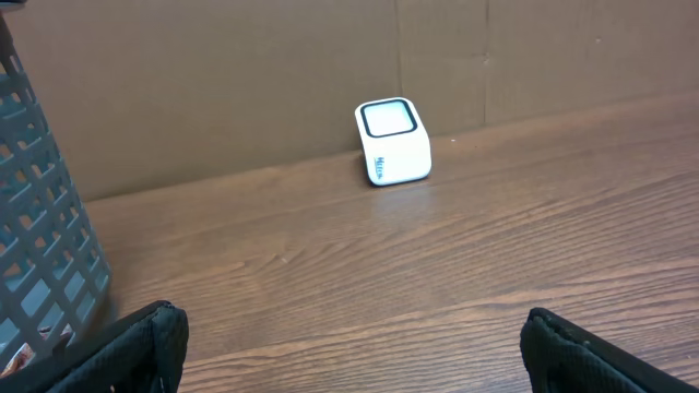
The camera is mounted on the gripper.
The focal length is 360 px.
- Do we move right or left to line up with the grey basket at 55,268?
- Left, no doubt.
- How far forward must the end effector still travel before its fingertips draw level with the grey basket at 55,268? Report lengths in millimetres. A rough figure will do.
- Around 143 millimetres forward.
